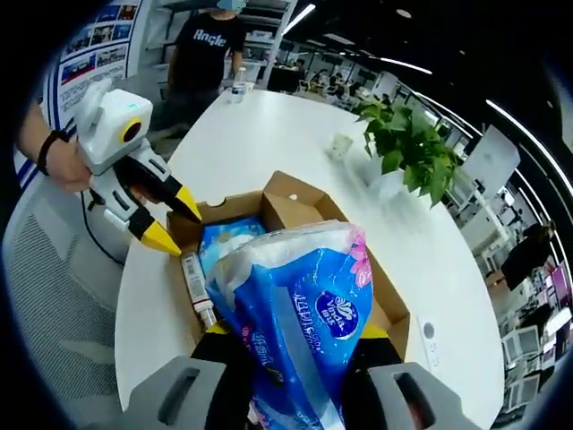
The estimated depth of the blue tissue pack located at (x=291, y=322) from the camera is 6.1 cm.
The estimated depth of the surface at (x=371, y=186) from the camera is 57.0 cm.
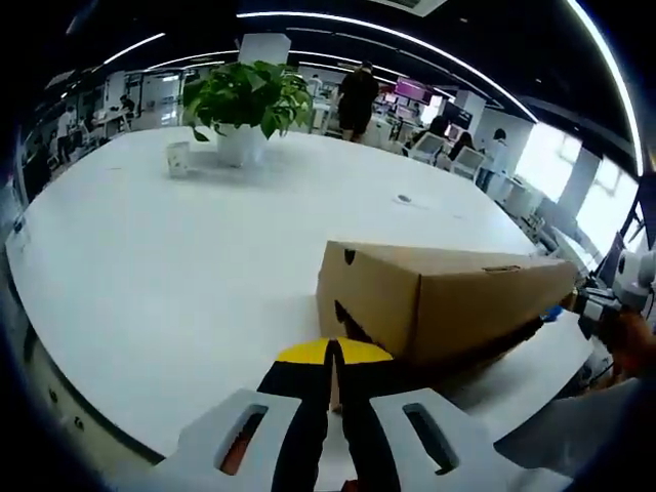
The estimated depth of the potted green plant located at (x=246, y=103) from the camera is 37.3 cm.
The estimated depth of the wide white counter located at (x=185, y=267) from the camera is 25.3 cm.
